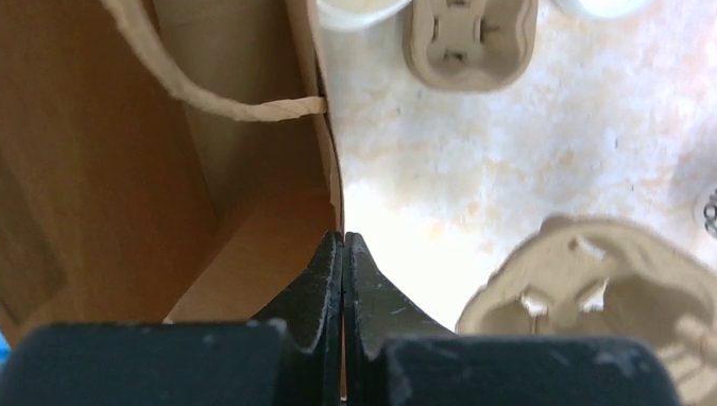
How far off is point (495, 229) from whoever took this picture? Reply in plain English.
The depth is 0.495 meters.
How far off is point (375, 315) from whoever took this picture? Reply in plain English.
The depth is 0.083 meters.
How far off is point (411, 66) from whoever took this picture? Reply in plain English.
The depth is 0.380 meters.
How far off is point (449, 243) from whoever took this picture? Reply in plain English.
The depth is 0.491 meters.
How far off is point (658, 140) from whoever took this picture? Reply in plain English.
The depth is 0.500 meters.
